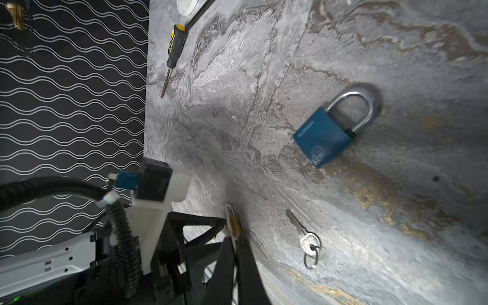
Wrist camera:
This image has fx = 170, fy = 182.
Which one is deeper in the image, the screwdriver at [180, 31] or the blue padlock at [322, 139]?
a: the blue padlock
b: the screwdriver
b
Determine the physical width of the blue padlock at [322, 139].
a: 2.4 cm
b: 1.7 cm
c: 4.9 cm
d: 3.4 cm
d
